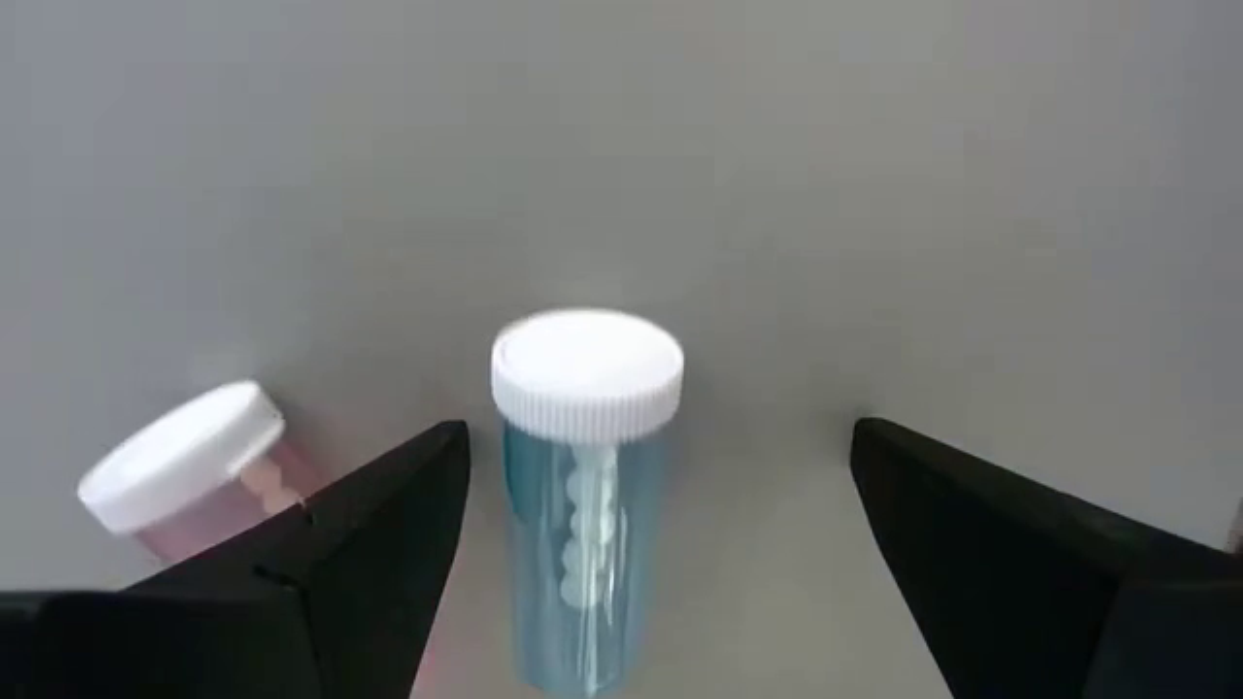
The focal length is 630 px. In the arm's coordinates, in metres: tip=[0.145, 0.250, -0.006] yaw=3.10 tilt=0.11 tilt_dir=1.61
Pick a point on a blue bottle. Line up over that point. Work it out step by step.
Blue bottle: at (585, 362)
Spot straight below the gripper: (678, 451)
Gap right in the picture ≈ -0.016 m
Gap up in the picture ≈ 0.024 m
Picture right, in the arm's axes = (cos(yaw), sin(yaw)) = (cos(3.10), sin(3.10)) = (-0.999, 0.042)
Picture up, in the arm's axes = (-sin(yaw), cos(yaw)) = (-0.042, -0.999)
Move = gap right · picture right + gap up · picture up = -0.016 · (-0.999, 0.042) + 0.024 · (-0.042, -0.999) = (0.015, -0.025) m
New position = tip + move = (0.145, 0.250) + (0.015, -0.025) = (0.160, 0.225) m
Length of the move = √(0.015² + (-0.025)²) = 0.029 m
Lined up already (within 0.02 m)? 0.029 ≥ 0.02, so no
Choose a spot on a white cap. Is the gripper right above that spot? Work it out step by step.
White cap: at (191, 449)
Spot straight below the gripper: (678, 451)
Gap right in the picture ≈ -0.072 m
Gap up in the picture ≈ 0.012 m
Picture right, in the arm's axes = (cos(yaw), sin(yaw)) = (cos(3.10), sin(3.10)) = (-0.999, 0.042)
Picture up, in the arm's axes = (-sin(yaw), cos(yaw)) = (-0.042, -0.999)
Move = gap right · picture right + gap up · picture up = -0.072 · (-0.999, 0.042) + 0.012 · (-0.042, -0.999) = (0.071, -0.015) m
New position = tip + move = (0.145, 0.250) + (0.071, -0.015) = (0.216, 0.235) m
Length of the move = √(0.071² + (-0.015)²) = 0.073 m
Lined up (within 0.02 m)? 0.073 ≥ 0.02, so no
